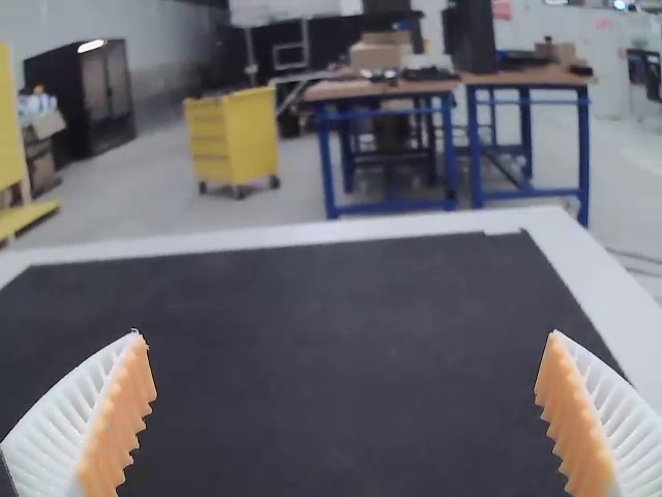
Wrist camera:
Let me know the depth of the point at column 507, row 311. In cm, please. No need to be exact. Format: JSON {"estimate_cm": 70}
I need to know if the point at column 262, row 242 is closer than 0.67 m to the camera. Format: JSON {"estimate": false}
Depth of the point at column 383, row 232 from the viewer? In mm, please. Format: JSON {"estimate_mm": 1059}
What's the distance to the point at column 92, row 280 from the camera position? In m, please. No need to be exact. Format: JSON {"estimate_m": 0.97}
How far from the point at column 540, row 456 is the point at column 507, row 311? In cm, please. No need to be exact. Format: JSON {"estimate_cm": 29}
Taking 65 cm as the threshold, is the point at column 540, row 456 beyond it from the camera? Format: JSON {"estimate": false}
